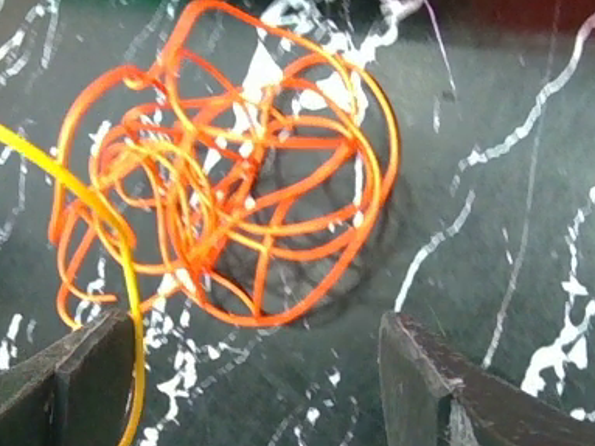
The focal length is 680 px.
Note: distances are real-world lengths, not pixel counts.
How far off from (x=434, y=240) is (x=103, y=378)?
0.337 ft

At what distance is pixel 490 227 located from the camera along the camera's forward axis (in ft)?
0.59

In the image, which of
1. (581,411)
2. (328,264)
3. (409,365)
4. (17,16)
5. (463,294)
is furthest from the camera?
(17,16)

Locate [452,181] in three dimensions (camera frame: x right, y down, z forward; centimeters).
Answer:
(4.3, -1.2, 18.9)

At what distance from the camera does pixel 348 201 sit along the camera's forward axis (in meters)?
0.21

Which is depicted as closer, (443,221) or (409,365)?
(409,365)

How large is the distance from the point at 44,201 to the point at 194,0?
11.1 centimetres

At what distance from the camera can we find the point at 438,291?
18.5 centimetres

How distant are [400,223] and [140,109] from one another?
127mm

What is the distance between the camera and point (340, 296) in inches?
7.98

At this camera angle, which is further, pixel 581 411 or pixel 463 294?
pixel 463 294

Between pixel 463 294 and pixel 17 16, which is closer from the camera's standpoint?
pixel 463 294

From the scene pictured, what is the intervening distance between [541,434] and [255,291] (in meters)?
0.15

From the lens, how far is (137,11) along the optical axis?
0.934ft

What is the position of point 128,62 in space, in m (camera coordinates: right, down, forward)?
(-0.071, -0.066, 0.281)

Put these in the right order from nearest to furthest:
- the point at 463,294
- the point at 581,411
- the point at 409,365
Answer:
the point at 409,365 < the point at 581,411 < the point at 463,294

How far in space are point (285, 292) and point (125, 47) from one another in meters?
0.14

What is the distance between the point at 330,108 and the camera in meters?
0.22

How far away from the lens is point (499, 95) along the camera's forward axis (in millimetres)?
186

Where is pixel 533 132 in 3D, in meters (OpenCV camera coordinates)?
(0.062, -0.024, 0.179)

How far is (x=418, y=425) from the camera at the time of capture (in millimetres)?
104

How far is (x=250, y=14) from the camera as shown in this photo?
24.6 centimetres

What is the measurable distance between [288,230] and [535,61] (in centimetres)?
8.8
